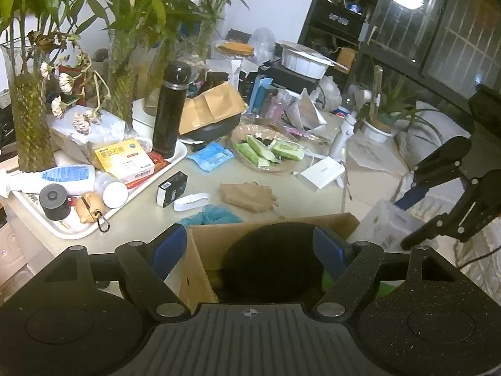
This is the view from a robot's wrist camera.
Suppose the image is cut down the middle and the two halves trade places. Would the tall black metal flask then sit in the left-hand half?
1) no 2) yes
1) no

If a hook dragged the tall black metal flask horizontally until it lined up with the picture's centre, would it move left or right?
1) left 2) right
2) right

